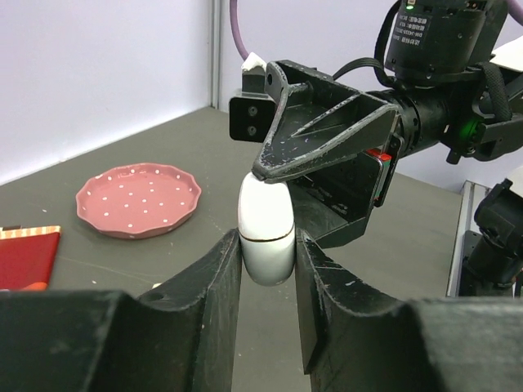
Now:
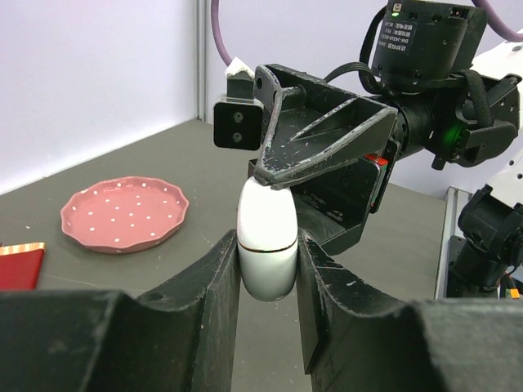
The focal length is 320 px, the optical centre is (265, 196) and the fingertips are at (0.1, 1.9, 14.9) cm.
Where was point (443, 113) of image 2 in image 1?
[459, 107]
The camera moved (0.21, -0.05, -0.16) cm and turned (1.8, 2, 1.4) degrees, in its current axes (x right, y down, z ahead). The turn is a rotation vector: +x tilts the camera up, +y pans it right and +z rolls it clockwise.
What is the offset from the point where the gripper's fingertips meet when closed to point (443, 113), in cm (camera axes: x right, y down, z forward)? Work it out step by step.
Same point in image 1: (459, 107)
Lens distortion: small
Without the rotation = (459, 107) rotated by (-1.8, -2, -1.4) degrees = (440, 115)
Disparity in x = 440 - 443 = -3 px, too small to triangulate
Depth by eye: about 25.7 cm
Right of the camera = (x - centre x) * depth / focal length = (443 - 265) * 25.7 / 320 = 14.3 cm
Down from the camera = (y - centre y) * depth / focal length = (113 - 196) * 25.7 / 320 = -6.7 cm
From the fingertips = (right, down, depth) - fingertips = (14.3, -6.7, 25.7) - (0.1, 1.9, 14.9) = (14.2, -8.6, 10.8) cm
Between the fingers? no
